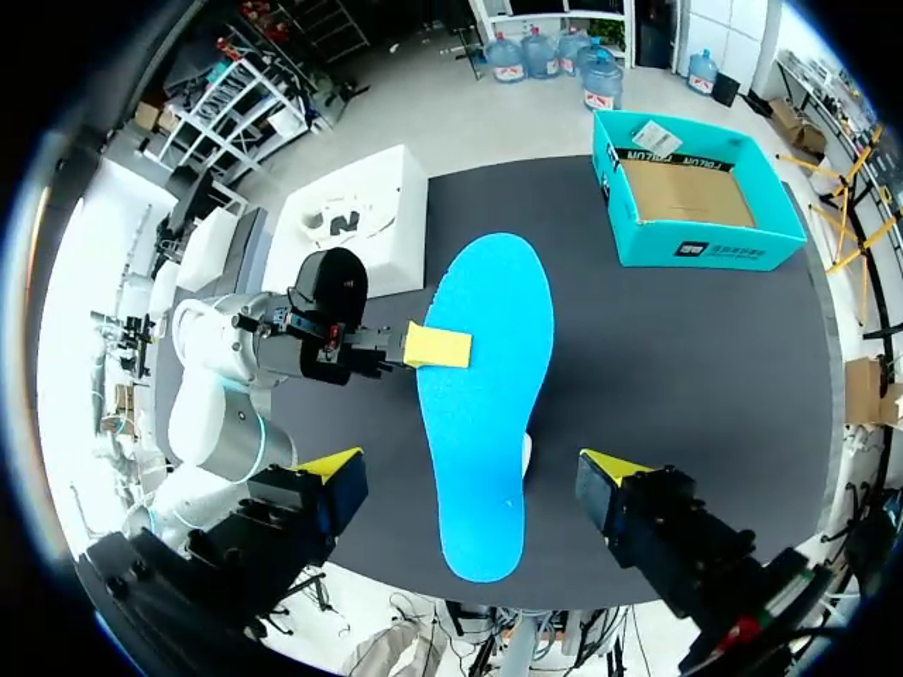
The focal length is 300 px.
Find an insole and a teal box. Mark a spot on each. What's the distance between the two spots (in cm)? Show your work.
Insole: at (494, 296), depth ≈ 19.7 cm
Teal box: at (646, 243), depth ≈ 39.9 cm
Difference in the image plane ≈ 29.9 cm
Depth difference = 39.9 − 19.7 = 20.2 cm
Distance = √(difference in the image plane² + depth difference²) = √(29.9² + 20.2²) = 36.1 cm
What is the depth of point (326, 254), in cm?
20.7
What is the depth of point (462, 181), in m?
0.62
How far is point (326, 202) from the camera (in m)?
0.60
